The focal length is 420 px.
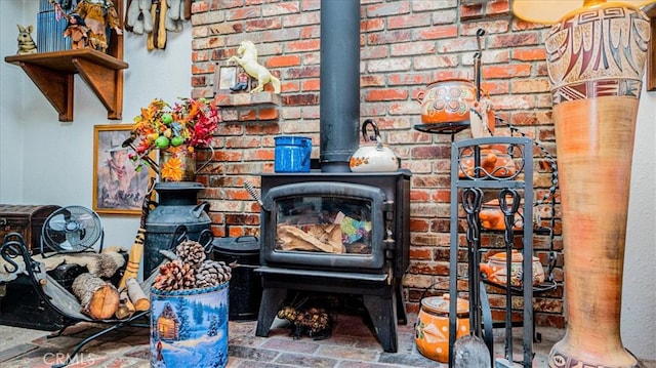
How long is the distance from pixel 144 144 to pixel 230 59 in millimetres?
633

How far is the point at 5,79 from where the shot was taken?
8.76ft

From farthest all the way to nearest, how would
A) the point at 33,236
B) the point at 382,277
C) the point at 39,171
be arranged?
the point at 39,171 → the point at 33,236 → the point at 382,277

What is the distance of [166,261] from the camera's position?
167 centimetres

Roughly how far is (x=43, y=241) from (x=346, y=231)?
5.30 ft

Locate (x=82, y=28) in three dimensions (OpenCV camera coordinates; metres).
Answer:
(-1.37, -0.87, 2.35)

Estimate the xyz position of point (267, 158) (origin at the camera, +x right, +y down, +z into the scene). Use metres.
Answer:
(-0.34, -0.14, 2.32)

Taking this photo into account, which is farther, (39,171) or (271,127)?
(39,171)

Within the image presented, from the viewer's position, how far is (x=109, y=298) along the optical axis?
166 centimetres

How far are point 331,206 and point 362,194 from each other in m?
0.18

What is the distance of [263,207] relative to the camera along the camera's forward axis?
1.76 m

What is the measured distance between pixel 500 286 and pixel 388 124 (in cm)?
95

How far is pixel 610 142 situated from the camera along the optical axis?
1.10 meters

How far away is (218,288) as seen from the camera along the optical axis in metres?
1.50

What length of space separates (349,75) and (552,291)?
1336mm

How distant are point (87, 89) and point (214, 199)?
1.12 m

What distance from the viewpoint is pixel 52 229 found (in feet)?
7.21

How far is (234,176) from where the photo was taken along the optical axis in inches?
93.7

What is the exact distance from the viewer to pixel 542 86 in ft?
6.33

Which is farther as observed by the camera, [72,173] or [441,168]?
[72,173]

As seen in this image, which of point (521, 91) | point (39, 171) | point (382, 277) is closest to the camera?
point (382, 277)

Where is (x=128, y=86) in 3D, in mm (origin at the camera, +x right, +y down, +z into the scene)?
(-1220, -596, 2576)

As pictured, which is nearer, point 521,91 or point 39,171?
point 521,91
